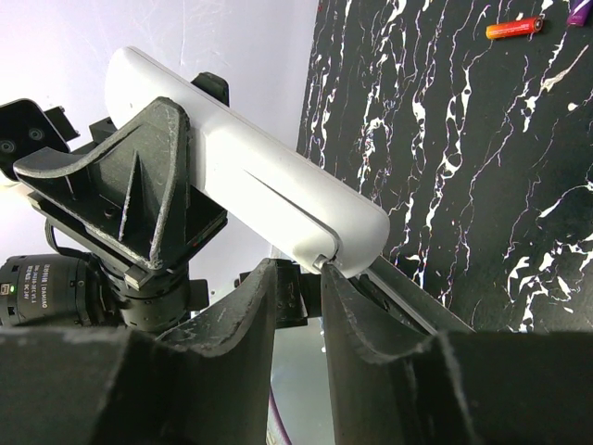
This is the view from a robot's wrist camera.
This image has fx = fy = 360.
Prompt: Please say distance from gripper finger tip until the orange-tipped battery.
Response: 0.269 meters

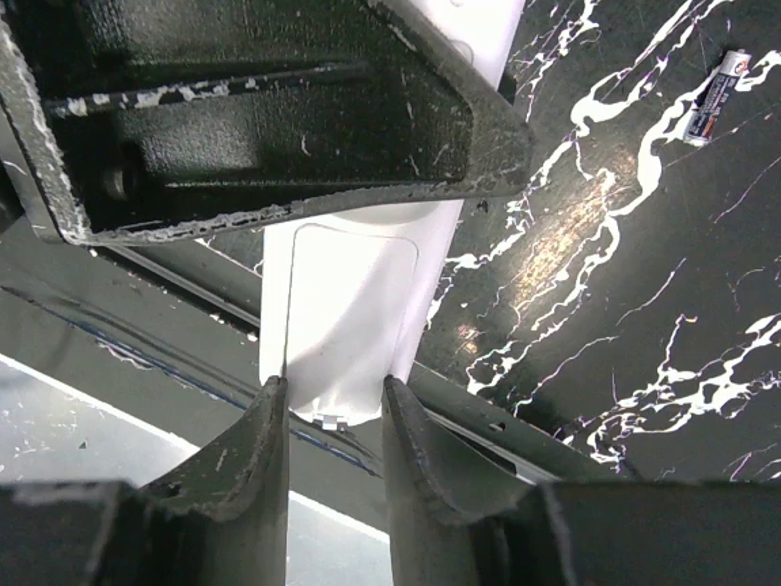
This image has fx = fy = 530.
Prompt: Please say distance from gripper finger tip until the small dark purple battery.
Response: 0.242 meters

